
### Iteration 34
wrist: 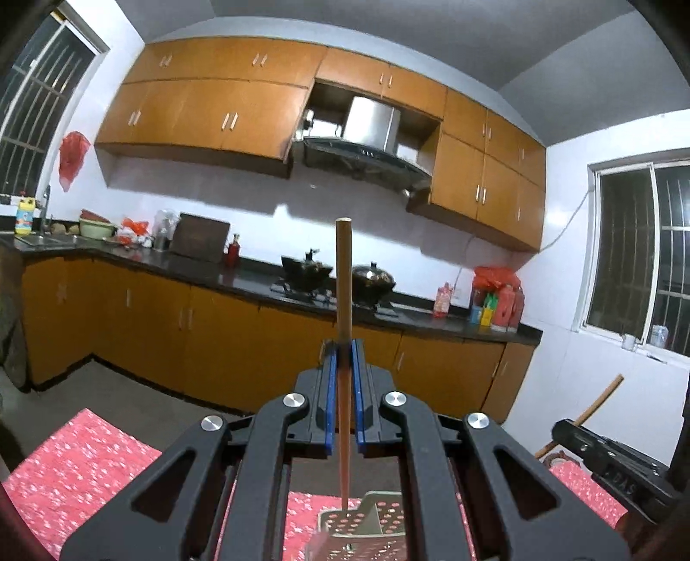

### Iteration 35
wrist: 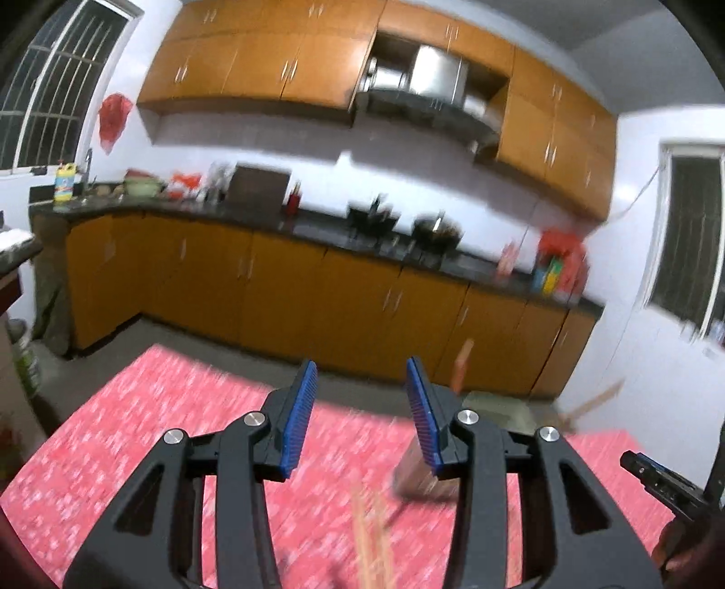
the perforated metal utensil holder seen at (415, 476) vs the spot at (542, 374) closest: The perforated metal utensil holder seen at (415, 476).
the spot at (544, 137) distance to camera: 4 ft.
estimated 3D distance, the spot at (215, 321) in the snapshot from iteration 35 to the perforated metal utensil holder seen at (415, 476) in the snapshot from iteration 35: 5 ft.
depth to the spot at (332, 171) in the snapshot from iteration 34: 6 ft.
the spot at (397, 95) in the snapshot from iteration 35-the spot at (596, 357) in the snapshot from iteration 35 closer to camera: The spot at (397, 95) in the snapshot from iteration 35.
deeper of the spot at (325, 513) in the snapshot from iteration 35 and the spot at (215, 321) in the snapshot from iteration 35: The spot at (215, 321) in the snapshot from iteration 35.
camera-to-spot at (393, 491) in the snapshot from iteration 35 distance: 1 ft.
